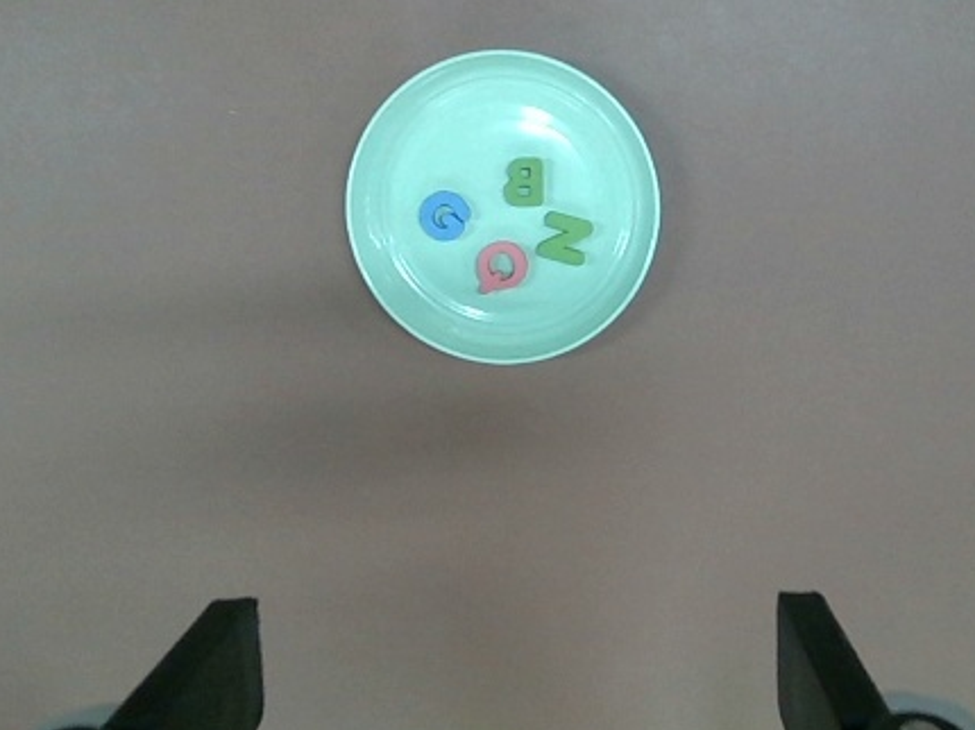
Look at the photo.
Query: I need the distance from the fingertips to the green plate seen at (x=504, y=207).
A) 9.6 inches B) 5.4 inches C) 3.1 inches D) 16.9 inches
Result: D
